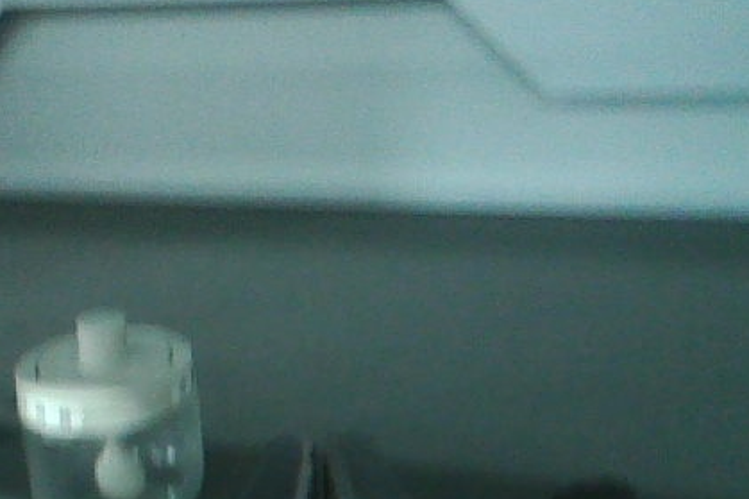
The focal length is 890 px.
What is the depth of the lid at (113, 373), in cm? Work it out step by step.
Actual size ≈ 7.8 cm
Edges: (15, 373), (190, 373)
Size in the image = 190 − 15 = 175 px
Depth = focal length × actual size ÷ size in the image = 890 × 7.8 ÷ 175 = 39.7 cm
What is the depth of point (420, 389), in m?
0.559
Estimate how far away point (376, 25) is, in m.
0.948
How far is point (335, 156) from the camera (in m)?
1.009
